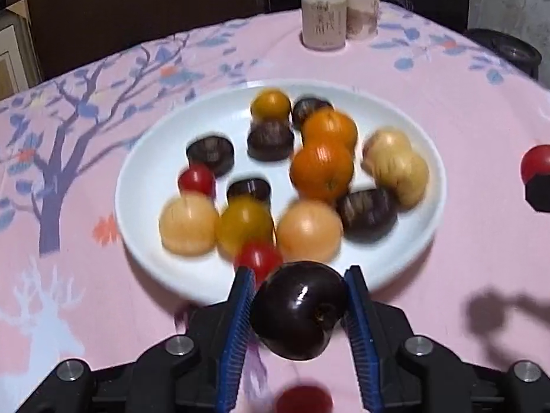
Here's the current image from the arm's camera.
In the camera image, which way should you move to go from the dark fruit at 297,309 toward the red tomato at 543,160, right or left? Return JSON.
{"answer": "right"}

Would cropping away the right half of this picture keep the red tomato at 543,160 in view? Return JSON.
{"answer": "no"}

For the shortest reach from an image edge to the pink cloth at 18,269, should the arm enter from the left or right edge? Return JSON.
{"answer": "left"}

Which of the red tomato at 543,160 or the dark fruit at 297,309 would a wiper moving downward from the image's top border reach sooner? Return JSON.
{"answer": "the red tomato"}

